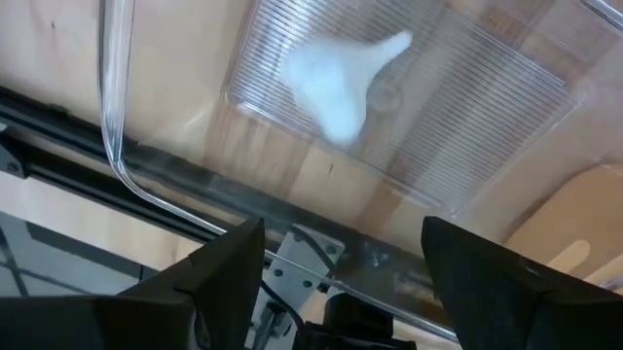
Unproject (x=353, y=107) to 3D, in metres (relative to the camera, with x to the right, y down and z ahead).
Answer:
(0.027, -0.050, 0.221)

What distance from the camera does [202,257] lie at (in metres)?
0.076

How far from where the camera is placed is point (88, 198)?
29.8 centimetres

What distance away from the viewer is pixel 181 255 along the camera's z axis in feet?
1.147

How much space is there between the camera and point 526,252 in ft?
0.751

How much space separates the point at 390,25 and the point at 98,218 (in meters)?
0.339

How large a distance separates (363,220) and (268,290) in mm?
114

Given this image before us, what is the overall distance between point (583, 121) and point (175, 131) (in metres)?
0.292

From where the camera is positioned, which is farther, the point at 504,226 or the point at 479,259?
the point at 504,226

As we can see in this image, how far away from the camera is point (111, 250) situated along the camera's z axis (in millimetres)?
364

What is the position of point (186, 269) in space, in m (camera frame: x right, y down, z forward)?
(-0.028, 0.020, 0.069)

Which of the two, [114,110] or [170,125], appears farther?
[170,125]

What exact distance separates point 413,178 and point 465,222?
0.204ft

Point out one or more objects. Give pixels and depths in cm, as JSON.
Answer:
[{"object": "white garlic", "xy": [336, 76], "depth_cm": 21.1}]

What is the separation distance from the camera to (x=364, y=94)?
0.215 meters

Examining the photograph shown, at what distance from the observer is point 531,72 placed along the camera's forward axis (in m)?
0.190

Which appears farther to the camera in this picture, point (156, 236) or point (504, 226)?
point (156, 236)

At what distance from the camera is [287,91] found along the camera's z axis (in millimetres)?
223
